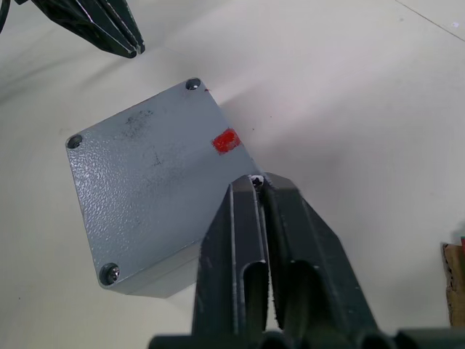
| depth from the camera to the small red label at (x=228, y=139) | 12.1 cm |
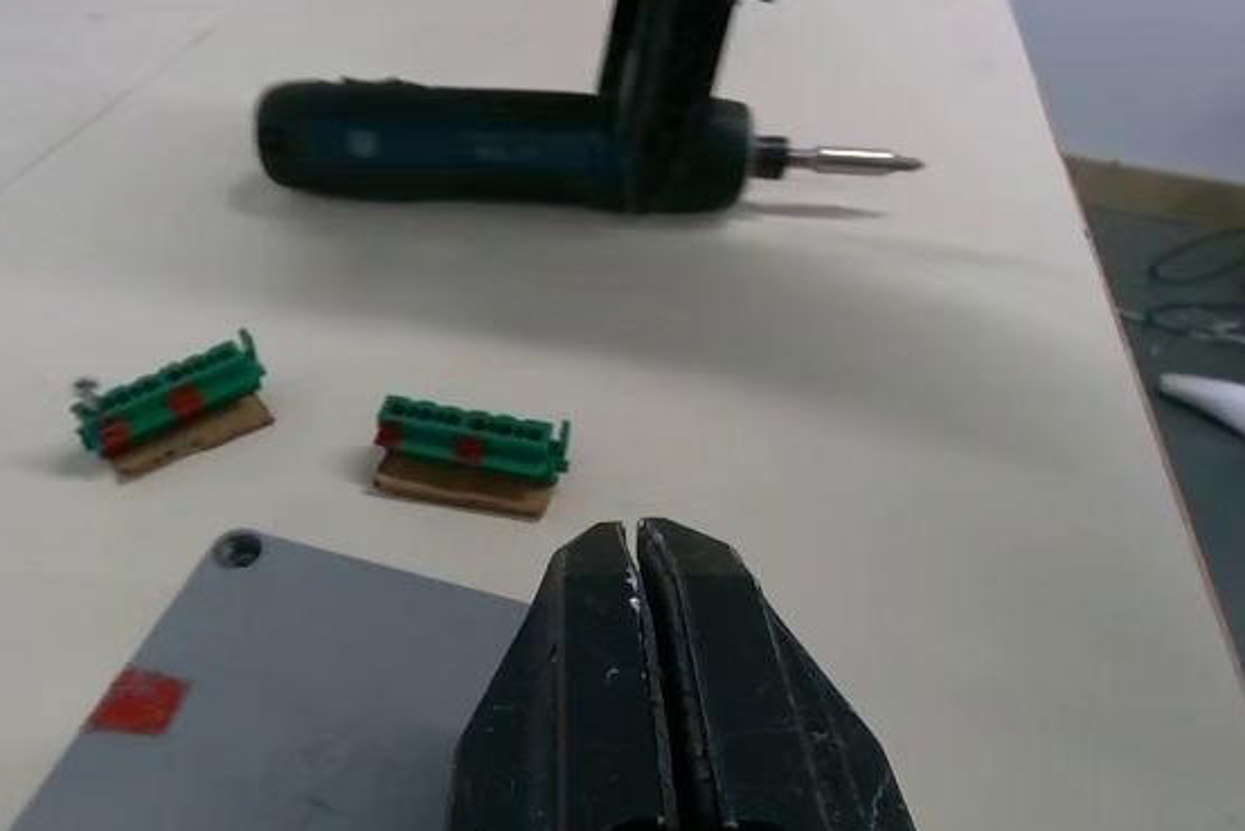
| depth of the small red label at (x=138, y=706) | 11.8 cm |
